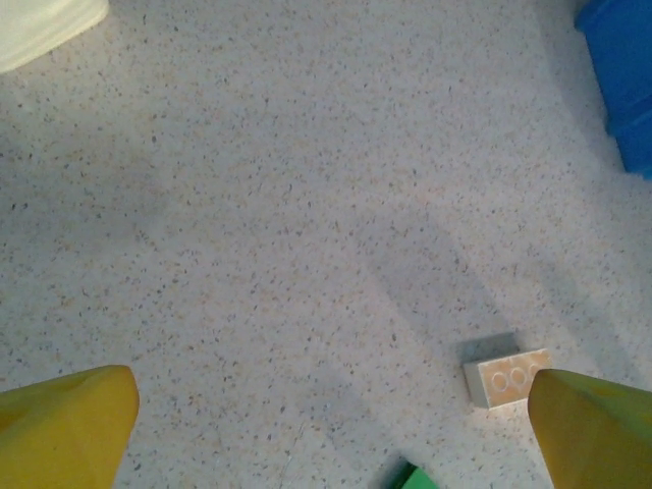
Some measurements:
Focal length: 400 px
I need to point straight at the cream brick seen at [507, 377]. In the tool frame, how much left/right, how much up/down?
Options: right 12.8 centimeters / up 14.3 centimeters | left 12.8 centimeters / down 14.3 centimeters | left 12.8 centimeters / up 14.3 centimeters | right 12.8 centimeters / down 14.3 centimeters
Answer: right 12.8 centimeters / down 14.3 centimeters
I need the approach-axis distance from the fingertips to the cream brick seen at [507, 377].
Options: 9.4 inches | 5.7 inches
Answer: 5.7 inches
